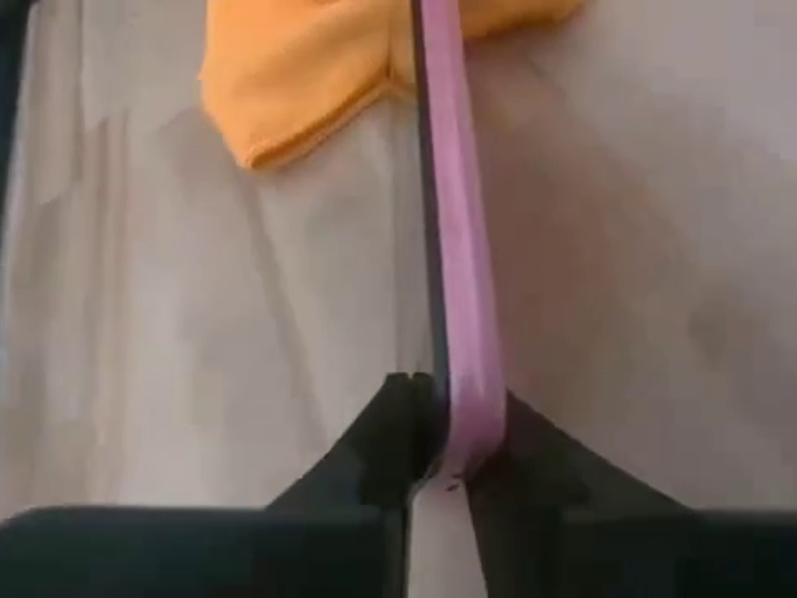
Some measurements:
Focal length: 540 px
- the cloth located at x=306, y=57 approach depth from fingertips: 107 mm
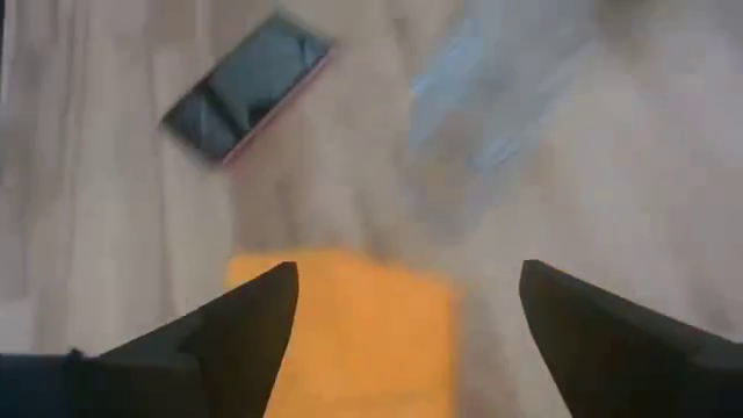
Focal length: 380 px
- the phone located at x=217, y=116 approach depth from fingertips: 238 mm
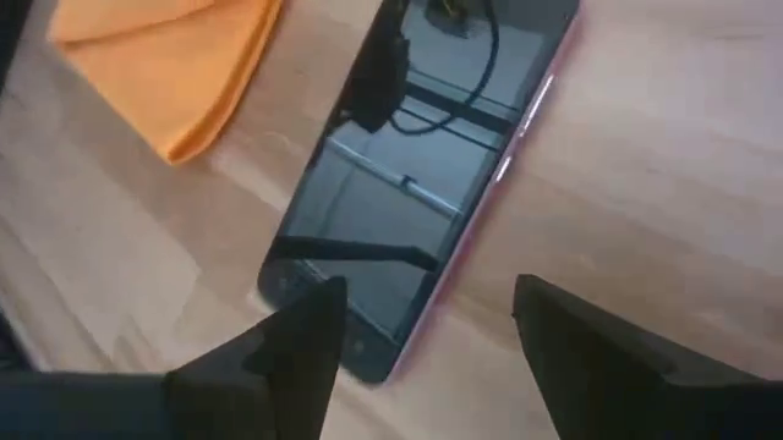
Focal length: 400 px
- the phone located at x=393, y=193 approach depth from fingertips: 41 mm
